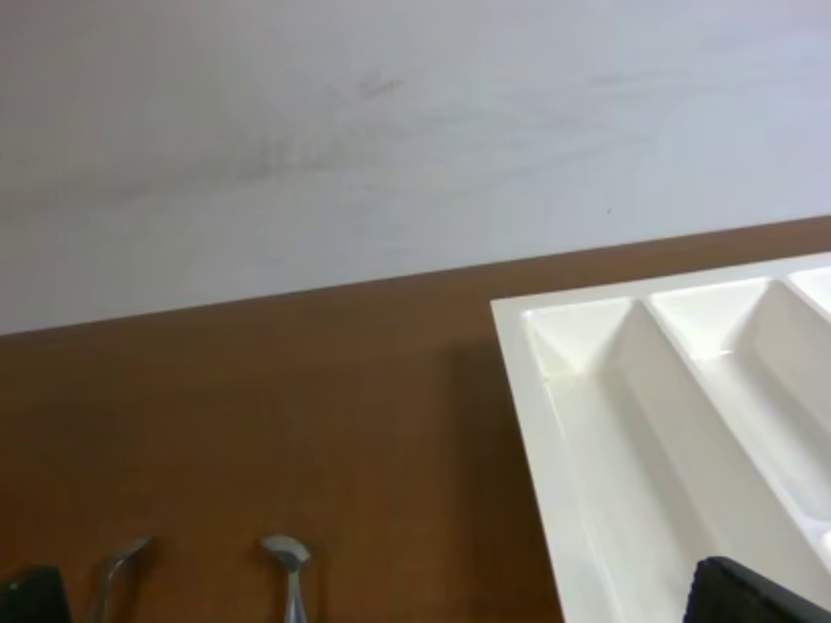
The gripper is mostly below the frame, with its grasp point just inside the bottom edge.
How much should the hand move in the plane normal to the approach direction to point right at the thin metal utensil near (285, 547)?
left by 50 mm, then down by 158 mm

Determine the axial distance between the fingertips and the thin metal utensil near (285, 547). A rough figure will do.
188 mm

